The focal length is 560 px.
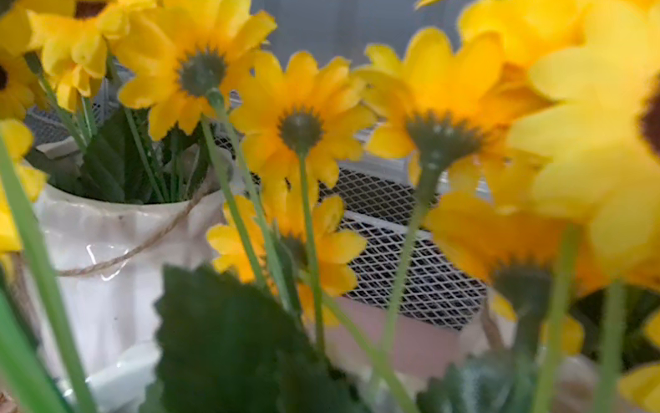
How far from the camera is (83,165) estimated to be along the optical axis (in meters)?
0.182

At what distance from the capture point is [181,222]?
17.8 cm

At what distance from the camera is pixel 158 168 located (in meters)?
0.190

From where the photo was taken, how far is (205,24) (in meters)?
0.133

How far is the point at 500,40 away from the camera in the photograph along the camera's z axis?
94mm

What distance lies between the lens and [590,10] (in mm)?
87

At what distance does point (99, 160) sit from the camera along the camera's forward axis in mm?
182

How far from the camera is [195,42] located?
133 mm
